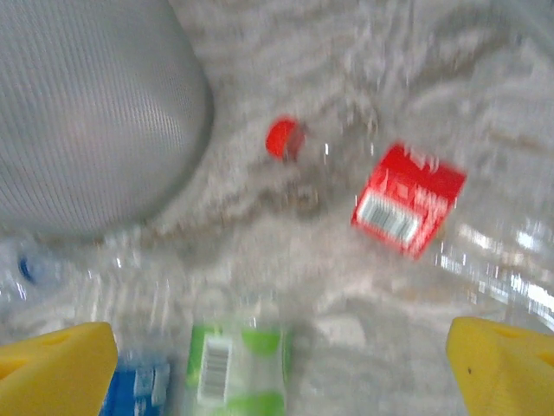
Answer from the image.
Tap the green-labelled bottle at 238,364 on its right side, camera view. Does the green-labelled bottle at 238,364 end up closer or farther, relative to the red-labelled bottle at 407,201?
farther

For someone opposite the camera, to bring the green-labelled bottle at 238,364 closer to the red-labelled bottle at 407,201, should I say move it to your left or right?
left

